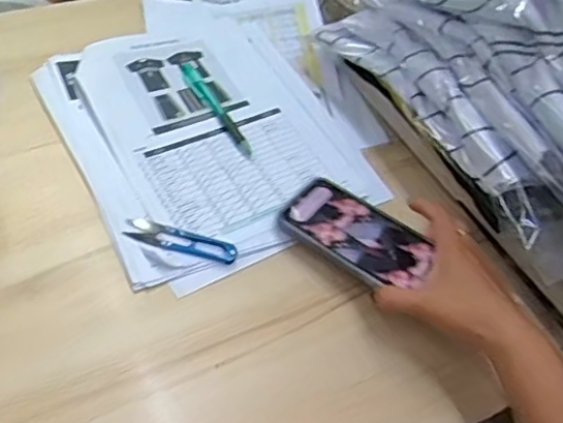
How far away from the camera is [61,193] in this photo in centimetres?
54.9

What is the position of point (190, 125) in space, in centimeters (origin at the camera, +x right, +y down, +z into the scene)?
(-9.6, -8.9, 63.2)

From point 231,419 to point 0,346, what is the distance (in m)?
0.190

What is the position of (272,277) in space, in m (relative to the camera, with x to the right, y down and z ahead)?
(-0.010, 0.062, 0.571)

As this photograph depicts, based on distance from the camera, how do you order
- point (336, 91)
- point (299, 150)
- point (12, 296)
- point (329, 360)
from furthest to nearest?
1. point (336, 91)
2. point (299, 150)
3. point (329, 360)
4. point (12, 296)

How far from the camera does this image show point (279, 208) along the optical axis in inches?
22.84

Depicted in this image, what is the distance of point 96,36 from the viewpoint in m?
0.672

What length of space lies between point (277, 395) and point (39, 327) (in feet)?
0.664

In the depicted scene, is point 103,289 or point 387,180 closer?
point 103,289

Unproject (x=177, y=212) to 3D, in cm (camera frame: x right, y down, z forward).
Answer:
(-9.9, 0.1, 56.9)

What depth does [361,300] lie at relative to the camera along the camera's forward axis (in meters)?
0.569

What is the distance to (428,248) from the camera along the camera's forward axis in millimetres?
580

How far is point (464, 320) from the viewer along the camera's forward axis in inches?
19.75

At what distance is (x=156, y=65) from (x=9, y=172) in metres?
0.206

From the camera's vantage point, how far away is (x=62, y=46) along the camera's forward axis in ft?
2.149

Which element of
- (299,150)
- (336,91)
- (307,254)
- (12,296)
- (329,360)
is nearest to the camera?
(12,296)

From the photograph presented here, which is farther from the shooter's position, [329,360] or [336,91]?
[336,91]

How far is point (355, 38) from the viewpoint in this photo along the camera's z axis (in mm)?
685

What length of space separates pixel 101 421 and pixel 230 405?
0.104m

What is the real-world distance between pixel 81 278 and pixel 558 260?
1.352 ft

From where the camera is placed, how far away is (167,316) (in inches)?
20.01
